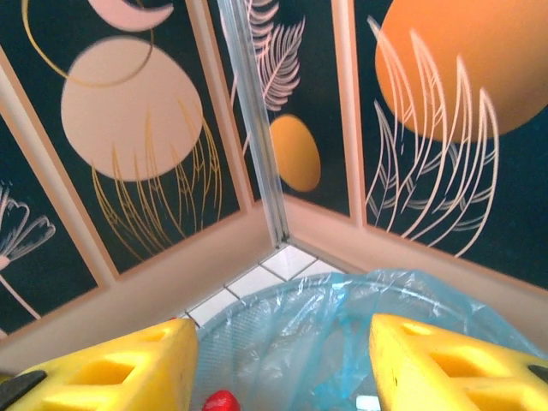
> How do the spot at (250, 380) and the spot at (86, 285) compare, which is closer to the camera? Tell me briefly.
The nearer one is the spot at (250, 380).
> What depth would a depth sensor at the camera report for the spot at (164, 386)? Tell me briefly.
The depth is 69 millimetres.
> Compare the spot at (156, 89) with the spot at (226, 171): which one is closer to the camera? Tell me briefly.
That's the spot at (156, 89).
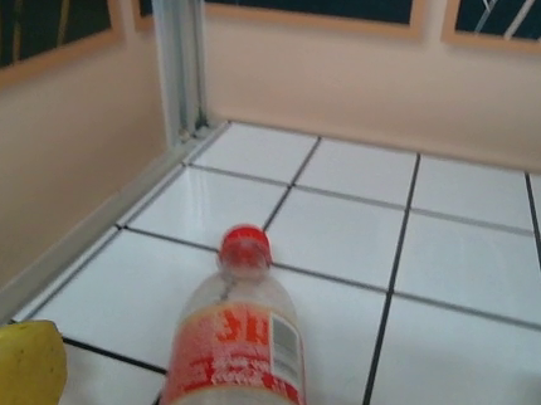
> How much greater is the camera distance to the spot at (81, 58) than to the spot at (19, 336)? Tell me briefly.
That's about 329 millimetres.
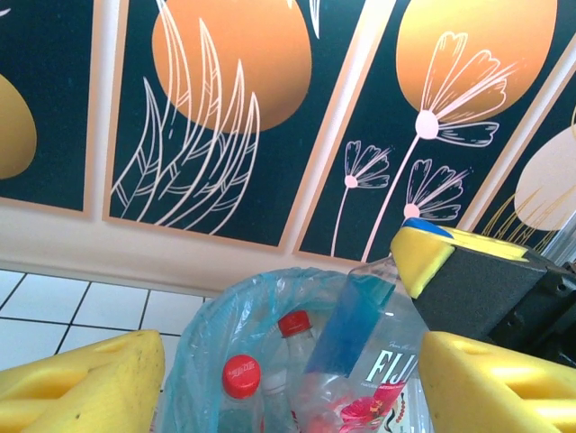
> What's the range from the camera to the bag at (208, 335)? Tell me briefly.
About 261 millimetres from the camera.
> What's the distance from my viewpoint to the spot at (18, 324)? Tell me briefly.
Maybe 513 millimetres.
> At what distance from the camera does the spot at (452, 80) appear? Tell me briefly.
Roughly 576 millimetres.
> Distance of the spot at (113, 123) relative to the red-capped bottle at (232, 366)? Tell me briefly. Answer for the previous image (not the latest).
About 332 millimetres, straight-line.
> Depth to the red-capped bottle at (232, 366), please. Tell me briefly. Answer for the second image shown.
The camera is 202 millimetres from the red-capped bottle at (232, 366).
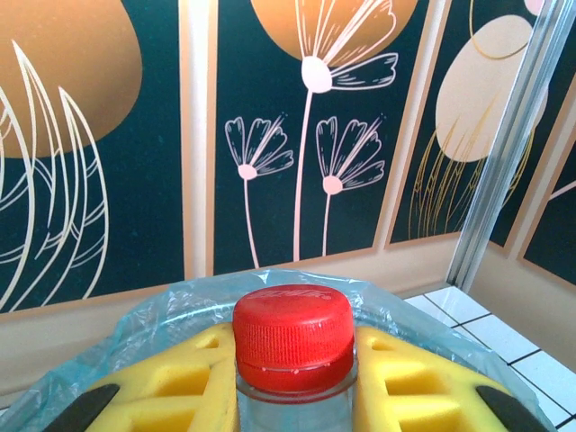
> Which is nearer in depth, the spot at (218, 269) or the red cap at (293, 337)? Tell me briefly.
I'd say the red cap at (293, 337).
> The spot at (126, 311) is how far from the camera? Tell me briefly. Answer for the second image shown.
Looks like 310 millimetres.
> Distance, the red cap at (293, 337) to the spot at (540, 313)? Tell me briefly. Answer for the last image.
801 millimetres or so.
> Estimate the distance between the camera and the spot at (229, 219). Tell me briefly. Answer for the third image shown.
Somewhere near 650 millimetres.
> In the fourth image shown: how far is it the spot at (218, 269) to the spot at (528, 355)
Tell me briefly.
They're about 555 millimetres apart.
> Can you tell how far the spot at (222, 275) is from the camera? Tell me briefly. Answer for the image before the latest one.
I'd estimate 710 millimetres.
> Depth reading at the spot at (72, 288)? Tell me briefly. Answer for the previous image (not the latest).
About 598 millimetres.
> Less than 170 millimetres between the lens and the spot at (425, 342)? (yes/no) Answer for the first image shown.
yes
